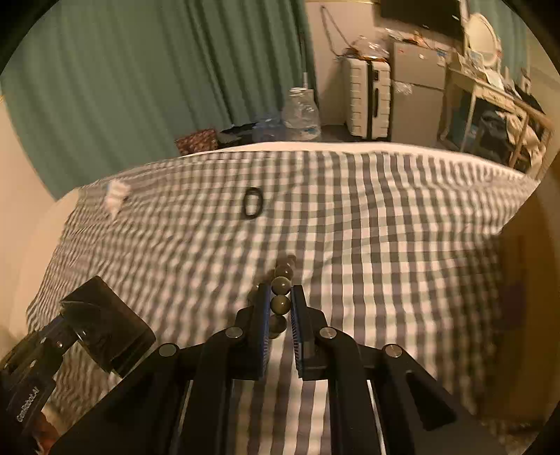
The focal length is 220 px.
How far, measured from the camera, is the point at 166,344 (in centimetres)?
6.3

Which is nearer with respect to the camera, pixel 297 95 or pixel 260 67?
pixel 297 95

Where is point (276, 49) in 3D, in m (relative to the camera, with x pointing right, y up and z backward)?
(-0.029, 1.470, -1.247)

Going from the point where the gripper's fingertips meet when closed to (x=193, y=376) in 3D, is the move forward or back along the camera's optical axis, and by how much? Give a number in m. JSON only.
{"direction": "back", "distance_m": 0.069}

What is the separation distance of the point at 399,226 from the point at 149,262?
290 millimetres

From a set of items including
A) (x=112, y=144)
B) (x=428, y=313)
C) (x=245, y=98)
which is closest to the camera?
(x=428, y=313)

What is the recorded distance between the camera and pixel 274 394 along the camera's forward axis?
13.3 centimetres

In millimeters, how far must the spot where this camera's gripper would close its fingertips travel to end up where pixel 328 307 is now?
60

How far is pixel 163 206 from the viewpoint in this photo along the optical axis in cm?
28.5

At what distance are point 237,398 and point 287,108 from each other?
142.6cm

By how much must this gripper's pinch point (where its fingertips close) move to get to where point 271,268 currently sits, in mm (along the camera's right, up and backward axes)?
(-9, 5, -75)

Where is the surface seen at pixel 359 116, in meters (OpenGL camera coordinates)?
(0.534, 0.798, -1.221)

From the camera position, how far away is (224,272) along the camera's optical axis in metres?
0.209

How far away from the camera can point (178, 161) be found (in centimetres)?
32.6

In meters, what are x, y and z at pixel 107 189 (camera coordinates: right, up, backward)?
(-0.304, 0.080, -0.285)

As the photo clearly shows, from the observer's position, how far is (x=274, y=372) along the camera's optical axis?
0.474 ft

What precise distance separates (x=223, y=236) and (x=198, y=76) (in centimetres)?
183.2

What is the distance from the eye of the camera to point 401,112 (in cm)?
111.6

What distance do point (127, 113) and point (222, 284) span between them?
3.796 ft

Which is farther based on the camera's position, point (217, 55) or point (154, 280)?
point (217, 55)

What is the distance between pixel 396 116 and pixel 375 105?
0.584 feet

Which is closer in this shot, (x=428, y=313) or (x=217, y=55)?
(x=428, y=313)

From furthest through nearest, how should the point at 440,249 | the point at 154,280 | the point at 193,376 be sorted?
1. the point at 154,280
2. the point at 440,249
3. the point at 193,376

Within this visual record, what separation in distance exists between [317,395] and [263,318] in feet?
0.336

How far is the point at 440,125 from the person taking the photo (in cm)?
133.1

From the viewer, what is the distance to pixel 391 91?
1041 millimetres

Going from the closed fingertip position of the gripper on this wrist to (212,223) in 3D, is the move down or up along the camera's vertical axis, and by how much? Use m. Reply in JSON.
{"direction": "up", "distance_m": 0.051}
